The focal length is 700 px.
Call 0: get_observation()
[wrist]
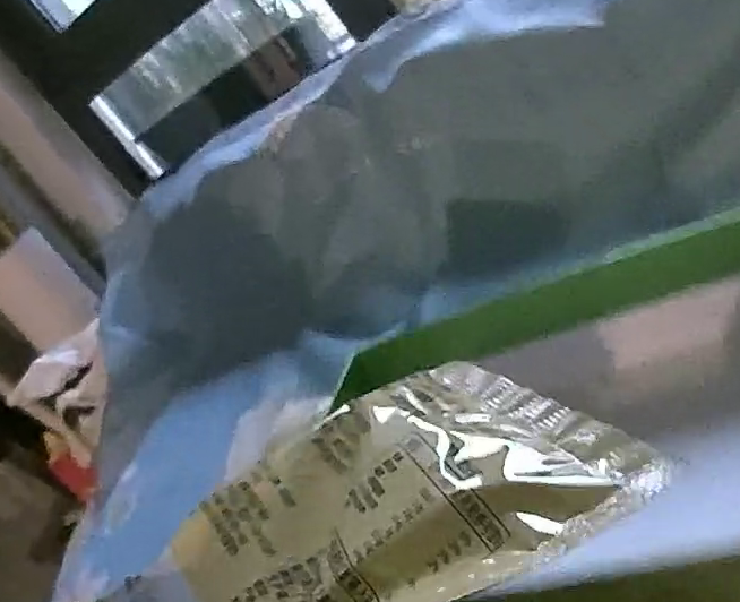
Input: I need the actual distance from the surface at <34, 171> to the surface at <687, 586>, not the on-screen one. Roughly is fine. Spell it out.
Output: One hundred fifty-one centimetres.
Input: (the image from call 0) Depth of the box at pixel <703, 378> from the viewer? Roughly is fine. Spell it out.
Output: Thirty-five centimetres.
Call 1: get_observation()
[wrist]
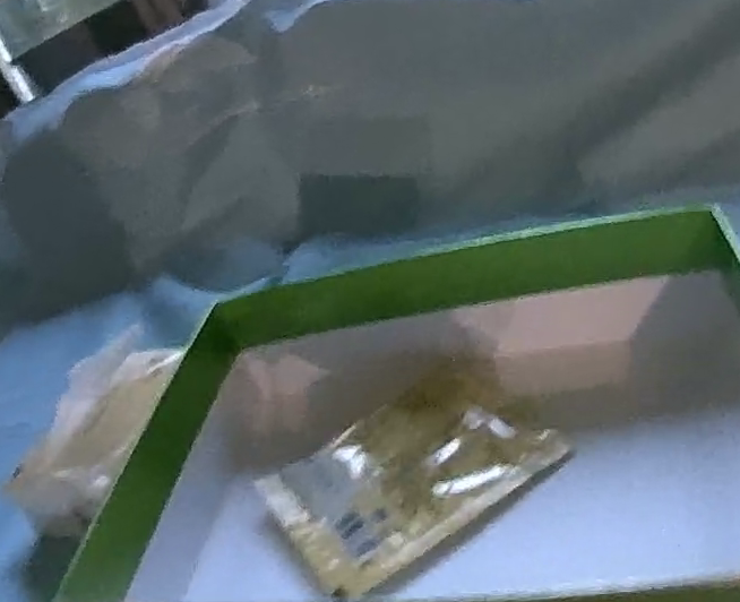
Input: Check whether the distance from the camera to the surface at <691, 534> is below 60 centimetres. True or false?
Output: True.
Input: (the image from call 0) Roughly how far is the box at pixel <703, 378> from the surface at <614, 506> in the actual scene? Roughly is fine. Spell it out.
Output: Twenty-eight centimetres.
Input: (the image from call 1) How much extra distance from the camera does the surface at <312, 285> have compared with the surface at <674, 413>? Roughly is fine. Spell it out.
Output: Seven centimetres.
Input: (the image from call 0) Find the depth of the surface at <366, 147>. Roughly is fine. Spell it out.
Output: Sixty-five centimetres.
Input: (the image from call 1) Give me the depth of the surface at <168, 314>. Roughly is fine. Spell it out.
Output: Fifty-four centimetres.
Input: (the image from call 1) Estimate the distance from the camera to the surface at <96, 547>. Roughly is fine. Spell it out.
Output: Twenty-five centimetres.
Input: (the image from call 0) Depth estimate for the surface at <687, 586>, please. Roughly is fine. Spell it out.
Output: Nineteen centimetres.
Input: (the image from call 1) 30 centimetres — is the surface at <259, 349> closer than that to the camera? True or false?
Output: False.
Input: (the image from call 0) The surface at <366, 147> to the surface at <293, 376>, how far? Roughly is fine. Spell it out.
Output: Twenty-two centimetres.
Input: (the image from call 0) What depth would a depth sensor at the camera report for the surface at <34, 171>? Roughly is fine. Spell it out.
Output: One hundred forty centimetres.
